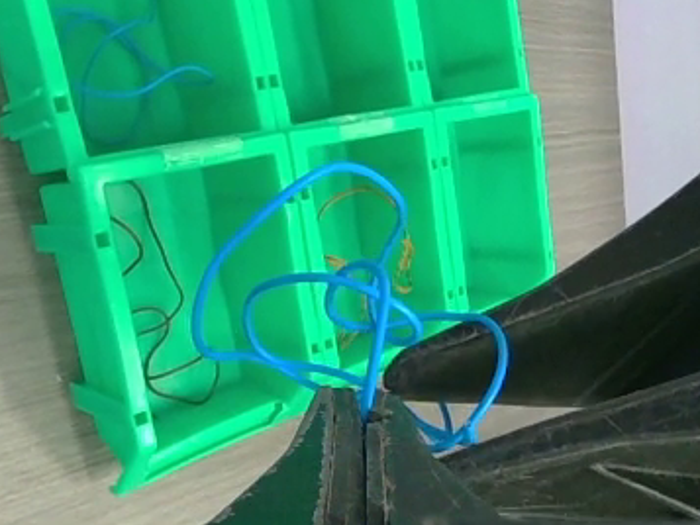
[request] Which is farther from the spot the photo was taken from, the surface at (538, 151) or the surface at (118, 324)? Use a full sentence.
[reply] For the surface at (538, 151) versus the surface at (118, 324), the deeper object is the surface at (538, 151).
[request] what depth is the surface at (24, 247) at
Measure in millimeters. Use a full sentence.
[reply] The estimated depth of the surface at (24, 247) from the camera is 420 mm.
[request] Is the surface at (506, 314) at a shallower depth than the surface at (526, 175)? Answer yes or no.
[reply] Yes
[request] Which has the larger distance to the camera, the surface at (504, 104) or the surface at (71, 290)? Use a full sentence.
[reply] Of the pair the surface at (504, 104) and the surface at (71, 290), the one farther out is the surface at (504, 104).
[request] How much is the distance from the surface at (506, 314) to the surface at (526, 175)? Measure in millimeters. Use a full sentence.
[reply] Going straight from the surface at (506, 314) to the surface at (526, 175) covers 437 mm.
